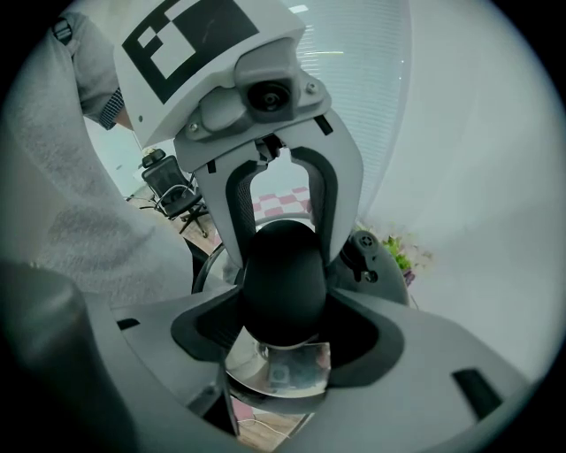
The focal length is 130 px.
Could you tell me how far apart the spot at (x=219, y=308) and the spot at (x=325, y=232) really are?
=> 8.7 centimeters or so.
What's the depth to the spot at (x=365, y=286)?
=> Roughly 11.3 centimeters.
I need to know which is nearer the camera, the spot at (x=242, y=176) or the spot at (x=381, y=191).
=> The spot at (x=242, y=176) sits closer.
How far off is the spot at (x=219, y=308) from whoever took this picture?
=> Around 7.0 centimeters.
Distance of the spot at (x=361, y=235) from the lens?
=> Somewhere near 11.6 centimeters.
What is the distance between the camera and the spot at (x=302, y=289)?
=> Estimated at 9.8 centimeters.
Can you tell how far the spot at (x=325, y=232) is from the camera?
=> Depth: 9.5 centimeters.
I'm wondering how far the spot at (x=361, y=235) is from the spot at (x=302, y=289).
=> Best guess: 7.3 centimeters.
